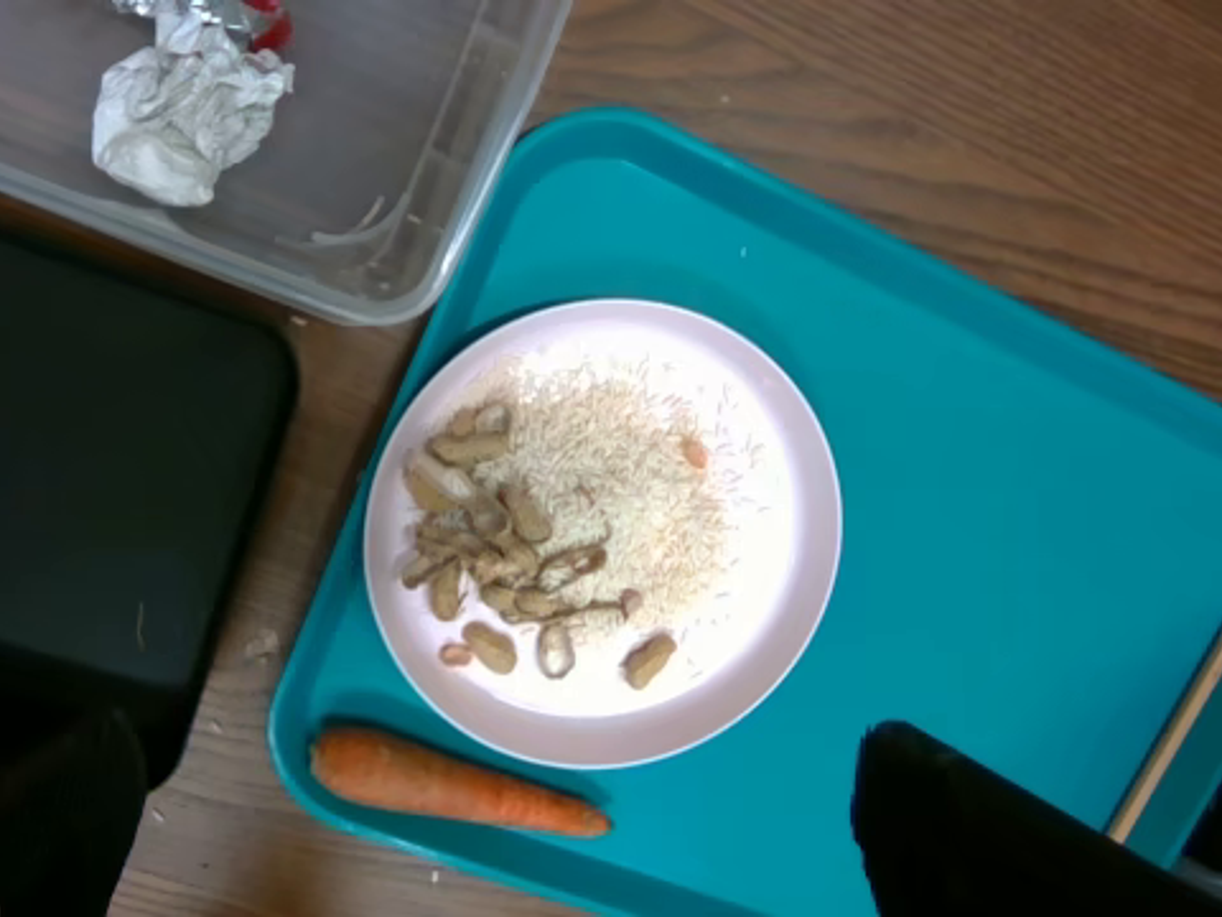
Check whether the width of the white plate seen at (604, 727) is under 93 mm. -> no
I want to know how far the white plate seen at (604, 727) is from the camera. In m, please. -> 0.343 m
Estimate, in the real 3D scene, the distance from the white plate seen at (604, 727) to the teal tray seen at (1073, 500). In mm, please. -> 227 mm
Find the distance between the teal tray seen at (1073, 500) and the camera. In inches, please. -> 14.1 in
